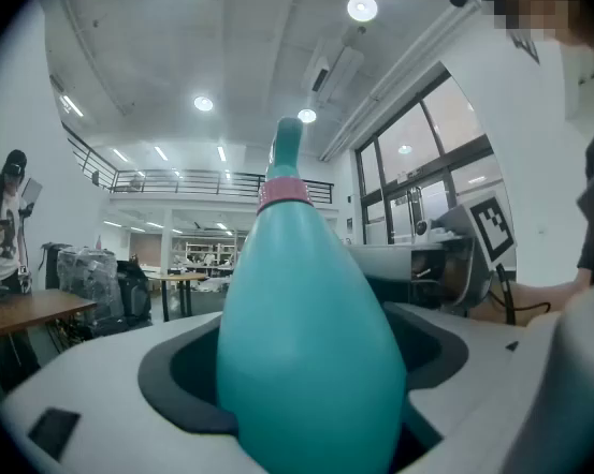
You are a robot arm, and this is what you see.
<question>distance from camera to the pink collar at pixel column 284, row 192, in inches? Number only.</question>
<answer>3.7</answer>
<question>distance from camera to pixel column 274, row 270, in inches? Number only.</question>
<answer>2.5</answer>
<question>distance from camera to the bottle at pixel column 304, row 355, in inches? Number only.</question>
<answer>1.8</answer>
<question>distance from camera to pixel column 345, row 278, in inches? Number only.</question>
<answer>2.4</answer>
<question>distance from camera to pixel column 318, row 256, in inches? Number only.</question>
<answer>2.6</answer>
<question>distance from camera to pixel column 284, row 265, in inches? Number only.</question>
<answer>2.5</answer>
